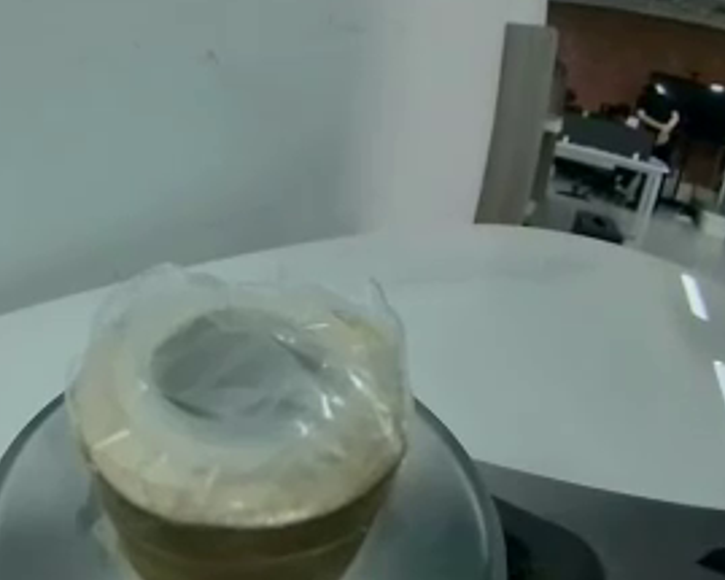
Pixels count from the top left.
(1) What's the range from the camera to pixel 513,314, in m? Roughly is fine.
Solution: Roughly 0.26 m.
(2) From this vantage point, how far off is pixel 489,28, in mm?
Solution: Roughly 868 mm.
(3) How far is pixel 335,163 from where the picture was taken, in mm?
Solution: Roughly 445 mm.
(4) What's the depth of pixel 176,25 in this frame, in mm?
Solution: Roughly 213 mm.
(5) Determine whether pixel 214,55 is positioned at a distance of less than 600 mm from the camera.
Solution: Yep.
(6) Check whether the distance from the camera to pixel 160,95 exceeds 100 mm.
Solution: Yep.
